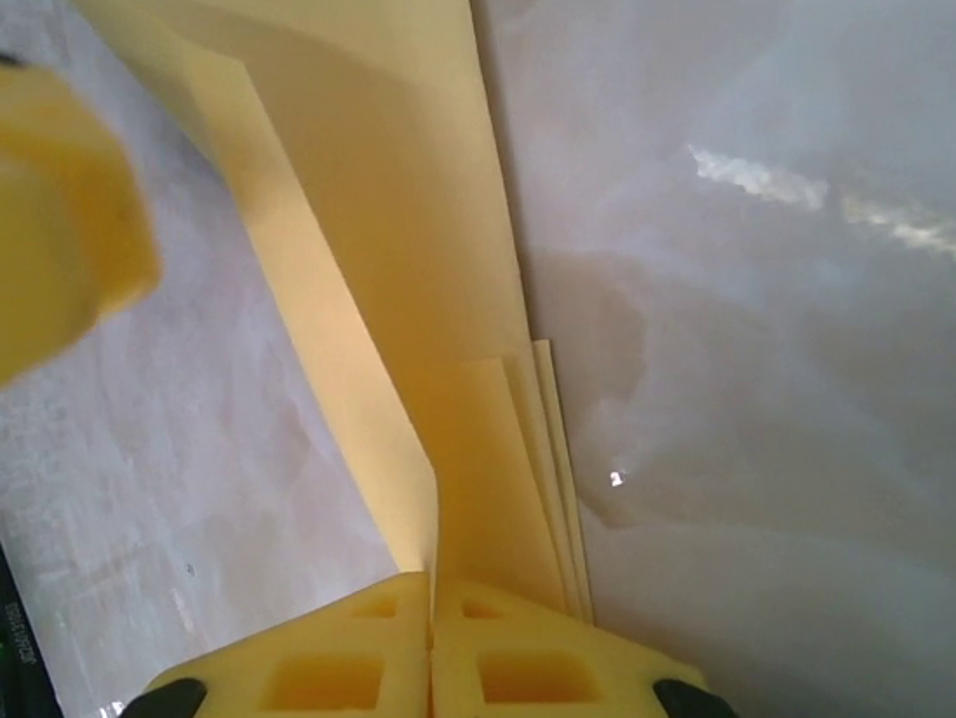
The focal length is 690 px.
Check whether the folded paper at <396, 183> sits less than 20 millimetres away from the jaw tips. no
